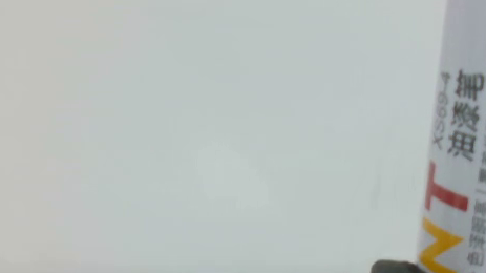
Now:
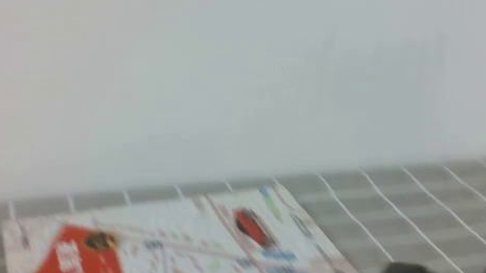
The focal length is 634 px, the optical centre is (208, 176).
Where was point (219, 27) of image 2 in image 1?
[284, 121]
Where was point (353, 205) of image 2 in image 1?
out of view
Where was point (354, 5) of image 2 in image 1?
[417, 108]
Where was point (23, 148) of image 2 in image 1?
[86, 227]
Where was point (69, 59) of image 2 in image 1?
[139, 142]
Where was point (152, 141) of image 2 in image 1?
[211, 229]
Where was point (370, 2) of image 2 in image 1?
[433, 106]
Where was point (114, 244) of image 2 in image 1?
out of view
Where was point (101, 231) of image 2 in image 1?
out of view
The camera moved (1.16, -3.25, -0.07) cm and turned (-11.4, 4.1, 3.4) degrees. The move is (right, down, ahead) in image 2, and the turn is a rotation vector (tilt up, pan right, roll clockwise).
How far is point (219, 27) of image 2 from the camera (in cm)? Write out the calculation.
Match in image 1: (284, 121)
Lens distortion: small
Corrected for the turn = (284, 121) rotated by (11.4, -4.1, -3.4) degrees = (233, -13)
Parallax in y = -13 − 27 = -40 px
Pixels from centre = -13 − 176 = -189 px
Depth = (focal length × move down − pixels from centre × move ahead) / parallax = (634 × (-3.25) − (-189) × (-0.07)) / (-40) = (-2060.5 − 13.23) / (-40) = -2073.73 / (-40) = 51.8 cm
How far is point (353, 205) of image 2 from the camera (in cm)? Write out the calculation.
Match in image 1: out of view, so can't triangulate
Depth ≈ 58.6 cm
